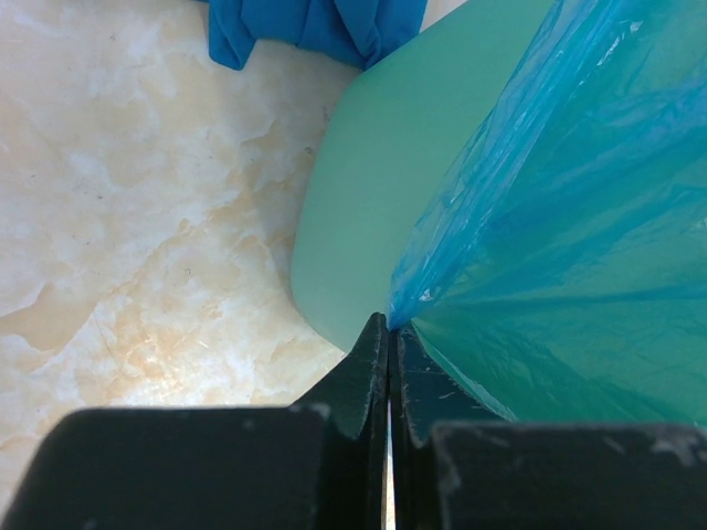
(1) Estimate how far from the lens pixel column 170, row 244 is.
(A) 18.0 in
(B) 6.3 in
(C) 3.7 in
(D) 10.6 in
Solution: (D)
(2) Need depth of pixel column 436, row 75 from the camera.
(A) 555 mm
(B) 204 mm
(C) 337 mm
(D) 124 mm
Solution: (B)
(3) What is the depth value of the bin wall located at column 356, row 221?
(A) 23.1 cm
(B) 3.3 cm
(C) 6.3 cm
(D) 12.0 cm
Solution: (A)
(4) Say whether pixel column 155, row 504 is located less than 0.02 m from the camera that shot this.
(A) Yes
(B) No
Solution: (B)
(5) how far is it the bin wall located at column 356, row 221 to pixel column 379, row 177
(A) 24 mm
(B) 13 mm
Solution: (A)
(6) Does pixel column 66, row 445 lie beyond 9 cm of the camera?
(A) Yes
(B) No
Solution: (B)
